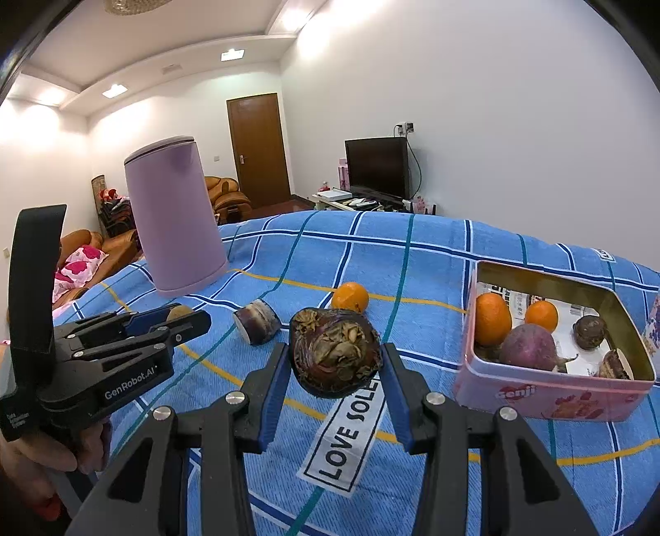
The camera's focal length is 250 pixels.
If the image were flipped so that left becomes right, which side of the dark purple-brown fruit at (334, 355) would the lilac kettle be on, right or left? right
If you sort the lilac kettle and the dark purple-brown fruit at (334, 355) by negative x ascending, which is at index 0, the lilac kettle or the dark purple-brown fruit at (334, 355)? the dark purple-brown fruit
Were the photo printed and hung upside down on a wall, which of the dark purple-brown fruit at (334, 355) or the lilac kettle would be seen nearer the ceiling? the dark purple-brown fruit
